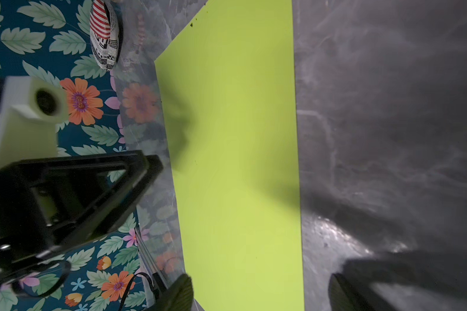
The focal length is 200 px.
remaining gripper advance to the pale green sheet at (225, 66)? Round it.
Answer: 9 cm
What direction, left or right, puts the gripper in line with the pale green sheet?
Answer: Left
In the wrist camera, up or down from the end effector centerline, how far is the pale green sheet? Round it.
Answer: Up 9 cm
